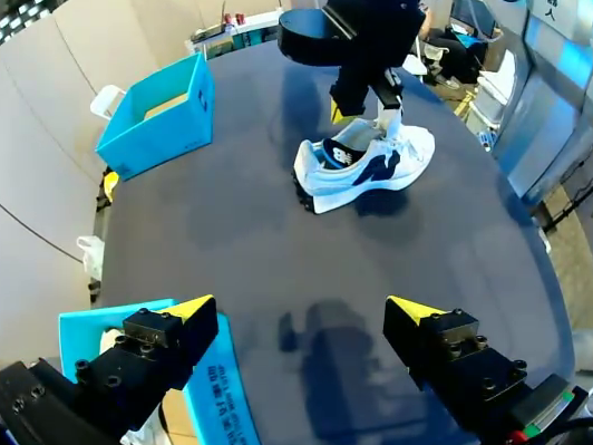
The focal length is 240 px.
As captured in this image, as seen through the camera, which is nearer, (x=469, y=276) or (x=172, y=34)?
(x=469, y=276)

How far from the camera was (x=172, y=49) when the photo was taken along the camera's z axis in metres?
1.84

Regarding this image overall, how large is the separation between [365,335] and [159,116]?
0.58 meters

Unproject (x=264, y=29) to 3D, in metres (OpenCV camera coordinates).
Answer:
(-0.265, -1.518, 1.393)

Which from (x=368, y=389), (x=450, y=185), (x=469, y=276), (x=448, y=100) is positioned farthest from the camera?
(x=448, y=100)

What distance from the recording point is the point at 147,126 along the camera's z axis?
16.97 inches

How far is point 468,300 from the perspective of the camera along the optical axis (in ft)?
0.96

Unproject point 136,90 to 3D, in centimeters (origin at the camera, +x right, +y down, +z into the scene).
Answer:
(-59.2, -47.0, 61.4)

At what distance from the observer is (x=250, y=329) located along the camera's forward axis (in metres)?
0.33

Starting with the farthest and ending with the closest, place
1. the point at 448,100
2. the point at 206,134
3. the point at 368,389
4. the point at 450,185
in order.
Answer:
the point at 448,100, the point at 206,134, the point at 450,185, the point at 368,389

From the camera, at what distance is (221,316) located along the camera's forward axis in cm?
33.6

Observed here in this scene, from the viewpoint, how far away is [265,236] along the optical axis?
0.40 metres

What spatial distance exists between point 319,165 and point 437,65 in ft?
7.67

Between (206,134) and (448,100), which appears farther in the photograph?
(448,100)

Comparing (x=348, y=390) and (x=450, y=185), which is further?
(x=450, y=185)

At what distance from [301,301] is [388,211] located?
21.1 cm

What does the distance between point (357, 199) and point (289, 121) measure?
0.891 ft

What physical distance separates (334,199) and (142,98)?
0.81 metres

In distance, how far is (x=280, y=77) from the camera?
649 mm

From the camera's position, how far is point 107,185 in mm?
1526

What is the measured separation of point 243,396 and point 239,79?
33.98 inches

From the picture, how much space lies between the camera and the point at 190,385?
182 mm

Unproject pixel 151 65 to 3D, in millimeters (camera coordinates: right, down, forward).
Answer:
(-1697, -1771, 1868)
